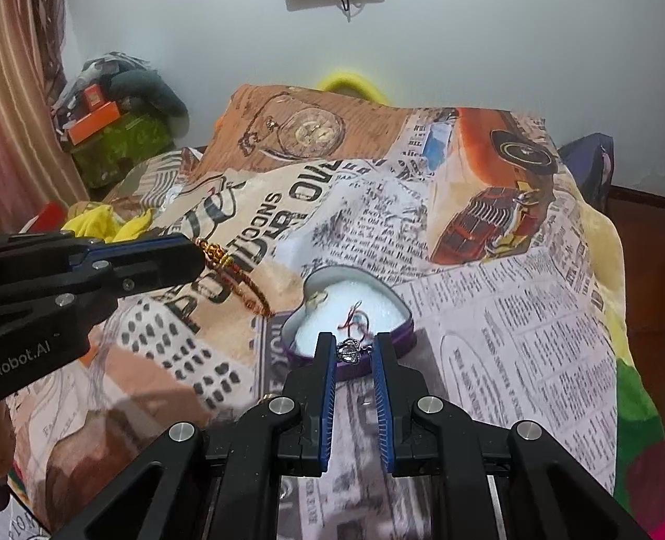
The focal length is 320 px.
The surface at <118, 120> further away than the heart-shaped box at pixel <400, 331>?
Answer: yes
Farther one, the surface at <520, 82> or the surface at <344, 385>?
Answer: surface at <520, 82>
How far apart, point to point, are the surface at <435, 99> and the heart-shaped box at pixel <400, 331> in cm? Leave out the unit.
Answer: 128.7
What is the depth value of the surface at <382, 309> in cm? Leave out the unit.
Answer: 25.0
